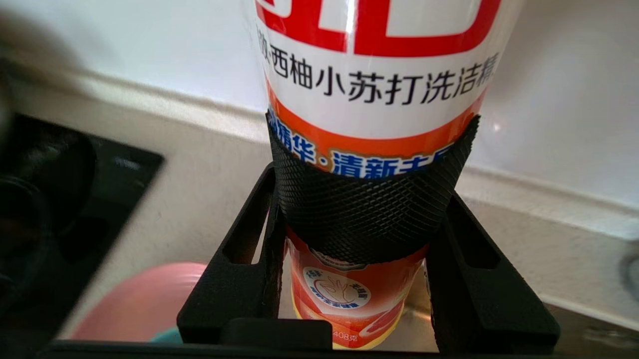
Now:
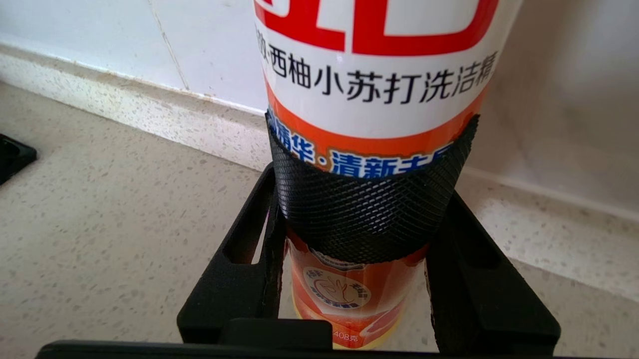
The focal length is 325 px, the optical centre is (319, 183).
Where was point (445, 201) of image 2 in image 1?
on the gripper
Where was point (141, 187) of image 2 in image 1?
[243, 176]
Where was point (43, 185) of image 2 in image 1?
[177, 182]
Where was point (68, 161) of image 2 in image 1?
[183, 163]
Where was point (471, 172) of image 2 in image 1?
hidden
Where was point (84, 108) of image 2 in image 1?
[170, 121]
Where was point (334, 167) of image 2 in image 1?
on the gripper
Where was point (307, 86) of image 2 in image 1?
on the gripper
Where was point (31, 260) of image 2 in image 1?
[200, 228]
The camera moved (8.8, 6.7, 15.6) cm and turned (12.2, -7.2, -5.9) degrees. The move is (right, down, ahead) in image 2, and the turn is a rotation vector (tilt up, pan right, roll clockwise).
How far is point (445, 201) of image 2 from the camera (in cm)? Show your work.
Match in image 1: it moves with the camera, so can't triangulate
Depth by eye: about 8.8 cm
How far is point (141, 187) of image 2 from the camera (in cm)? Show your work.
Match in image 1: (243, 176)
Lens distortion: small
Corrected for the turn = (243, 176) rotated by (-12.2, 7.2, 5.9) degrees = (282, 240)
Parallax in x = 282 - 141 = 141 px
Pixels from centre = 282 - 319 = -37 px
Depth = (focal length * move right - pixels from centre * move ahead) / parallax = (325 * 8.8 - (-37) * 15.6) / 141 = (2860 - (-577.2)) / 141 = 3437.2 / 141 = 24.4 cm
